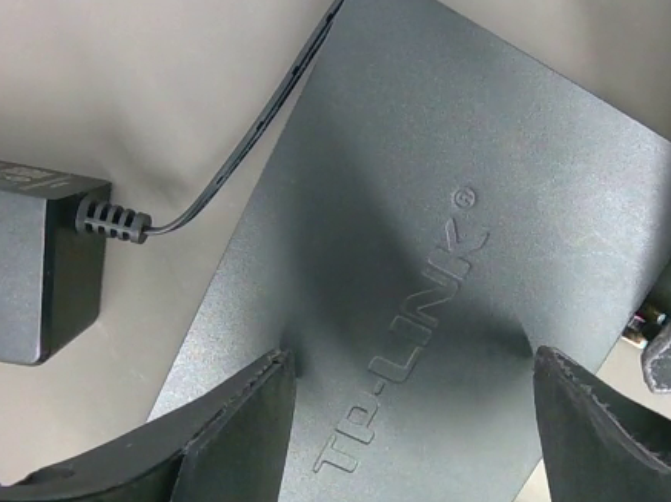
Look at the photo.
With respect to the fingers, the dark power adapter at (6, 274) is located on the left.
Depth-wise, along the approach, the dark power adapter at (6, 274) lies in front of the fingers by 0.7 centimetres.
